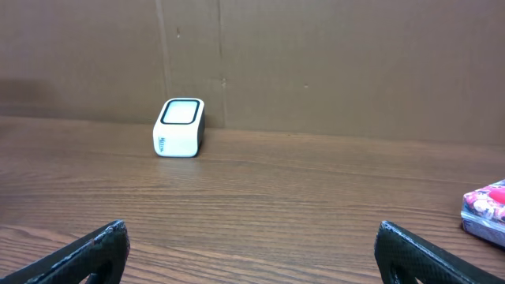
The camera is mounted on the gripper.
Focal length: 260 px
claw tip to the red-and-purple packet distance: 35.8 cm
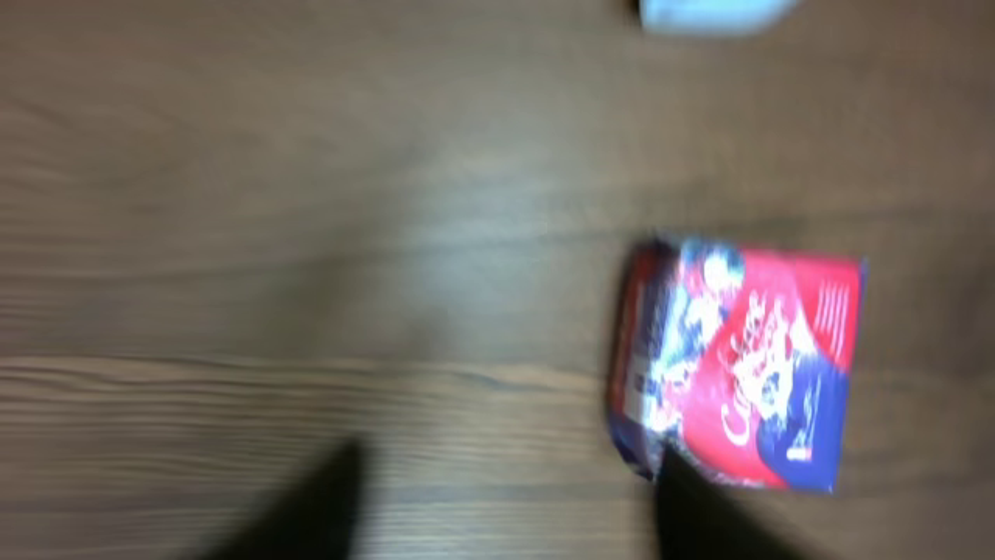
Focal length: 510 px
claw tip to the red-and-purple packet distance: 20.4 cm
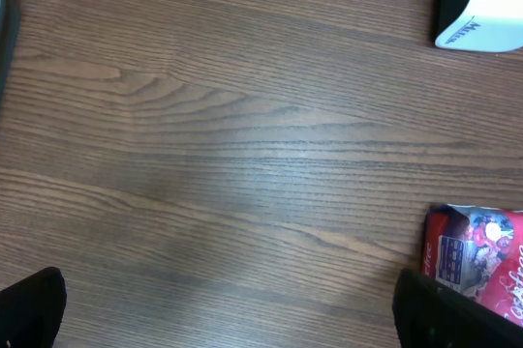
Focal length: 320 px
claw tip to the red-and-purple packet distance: 27.7 cm
